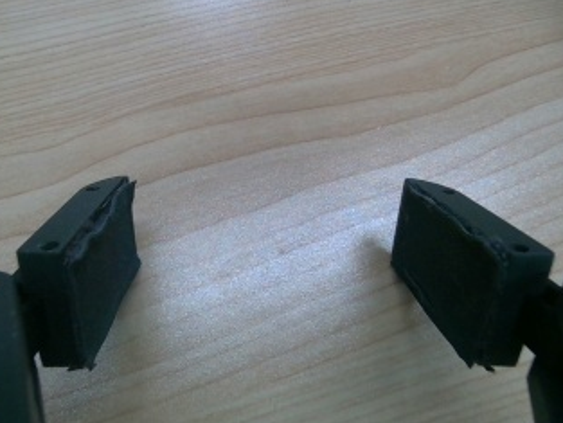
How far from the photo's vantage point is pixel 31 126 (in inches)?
4.64

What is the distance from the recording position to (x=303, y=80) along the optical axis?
136mm

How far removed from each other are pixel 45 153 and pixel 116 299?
6.4 centimetres

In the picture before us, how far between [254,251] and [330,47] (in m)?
0.083

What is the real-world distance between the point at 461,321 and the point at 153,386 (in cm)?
6.9

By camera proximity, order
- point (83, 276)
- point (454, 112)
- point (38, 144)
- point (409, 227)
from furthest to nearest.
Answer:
point (454, 112) > point (38, 144) > point (409, 227) > point (83, 276)

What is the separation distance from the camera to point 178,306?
10.0 cm

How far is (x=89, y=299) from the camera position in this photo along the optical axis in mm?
65

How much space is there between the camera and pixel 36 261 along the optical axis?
5.7cm

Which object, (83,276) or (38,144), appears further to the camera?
(38,144)

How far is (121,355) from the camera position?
93 millimetres

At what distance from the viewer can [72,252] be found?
0.060 metres

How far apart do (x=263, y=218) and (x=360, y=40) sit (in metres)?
0.081

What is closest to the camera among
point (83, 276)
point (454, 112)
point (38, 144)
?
point (83, 276)

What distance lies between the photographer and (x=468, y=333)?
0.250ft

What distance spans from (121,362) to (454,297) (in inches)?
3.01

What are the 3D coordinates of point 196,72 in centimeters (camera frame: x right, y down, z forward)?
(-3.0, -4.8, 13.3)

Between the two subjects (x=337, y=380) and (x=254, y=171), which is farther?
(x=254, y=171)

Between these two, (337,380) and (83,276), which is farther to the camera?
(337,380)

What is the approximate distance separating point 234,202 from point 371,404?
63 mm

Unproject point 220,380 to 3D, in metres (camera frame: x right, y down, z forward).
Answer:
(-0.015, 0.041, 0.093)

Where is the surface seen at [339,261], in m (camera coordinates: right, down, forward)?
(0.015, 0.014, 0.110)

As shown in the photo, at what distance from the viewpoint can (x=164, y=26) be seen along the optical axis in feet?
0.465
